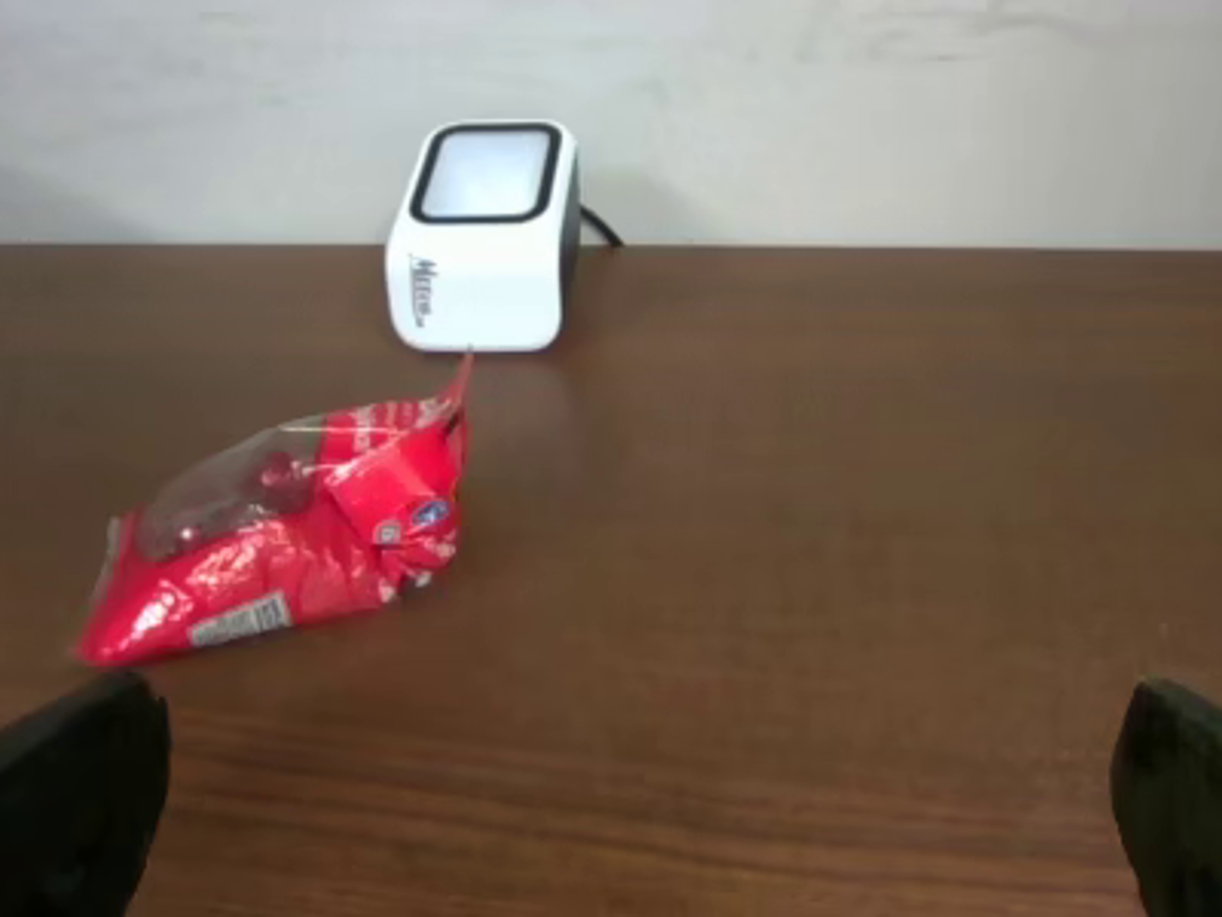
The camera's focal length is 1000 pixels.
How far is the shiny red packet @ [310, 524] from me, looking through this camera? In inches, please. 13.3
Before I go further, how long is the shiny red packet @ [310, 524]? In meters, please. 0.138
